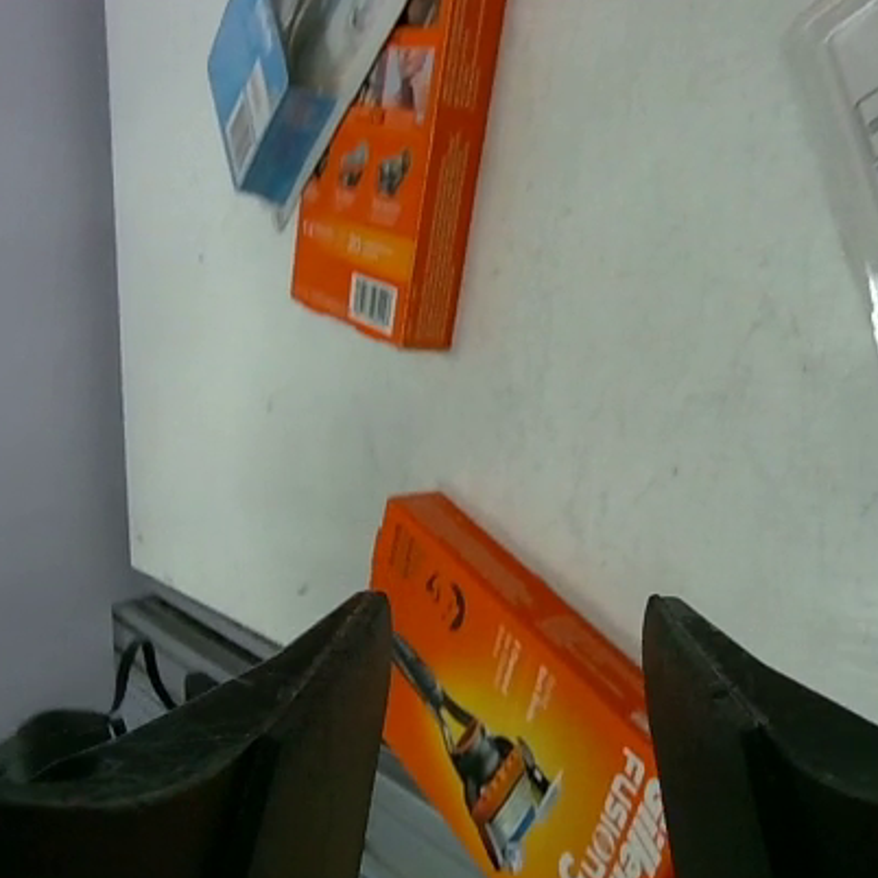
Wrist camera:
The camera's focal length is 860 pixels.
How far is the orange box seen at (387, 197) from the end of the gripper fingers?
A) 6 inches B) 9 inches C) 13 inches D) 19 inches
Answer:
B
